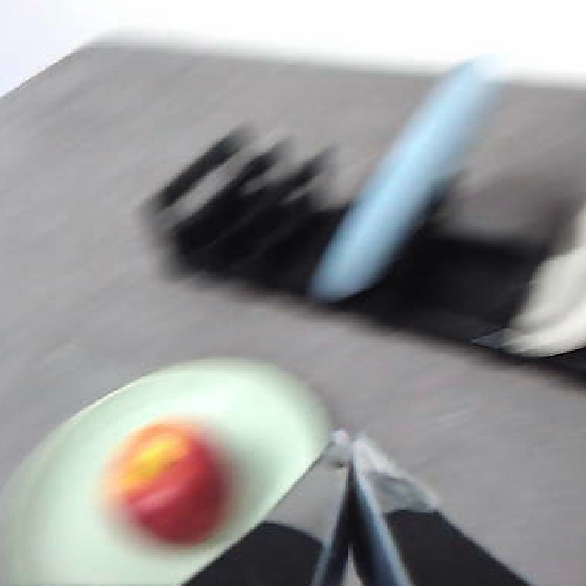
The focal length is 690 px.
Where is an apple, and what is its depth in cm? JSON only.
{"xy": [166, 478], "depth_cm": 39.5}
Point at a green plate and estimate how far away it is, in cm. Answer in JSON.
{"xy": [53, 537], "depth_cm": 44.8}
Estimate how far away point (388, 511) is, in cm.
10.0
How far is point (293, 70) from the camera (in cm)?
89.0
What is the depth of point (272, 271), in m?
0.591
